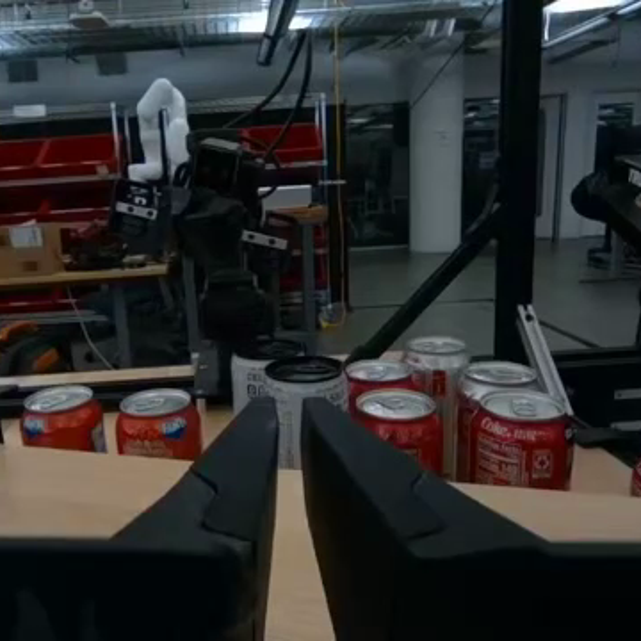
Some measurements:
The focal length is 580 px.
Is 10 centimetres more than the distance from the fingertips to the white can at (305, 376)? No.
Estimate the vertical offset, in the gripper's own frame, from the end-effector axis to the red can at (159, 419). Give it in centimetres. The up/down move of the end effector in its own frame that lines it up with the red can at (159, 419) is 15.5 centimetres down.
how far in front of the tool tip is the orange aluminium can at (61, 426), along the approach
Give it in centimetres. 30.2 centimetres more.
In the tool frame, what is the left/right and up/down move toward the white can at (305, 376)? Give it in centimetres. To center the white can at (305, 376) on the tool axis, the gripper moves 3.2 centimetres to the right and 10.9 centimetres down.
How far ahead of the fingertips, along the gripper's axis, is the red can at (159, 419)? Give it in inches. 11.1 inches ahead.
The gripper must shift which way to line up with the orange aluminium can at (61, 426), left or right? Left.
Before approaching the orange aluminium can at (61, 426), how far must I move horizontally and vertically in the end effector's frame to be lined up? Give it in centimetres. It's 15.2 centimetres to the left and 17.4 centimetres down in the gripper's frame.
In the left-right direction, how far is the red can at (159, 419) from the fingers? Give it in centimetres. Maybe 7.1 centimetres to the left.
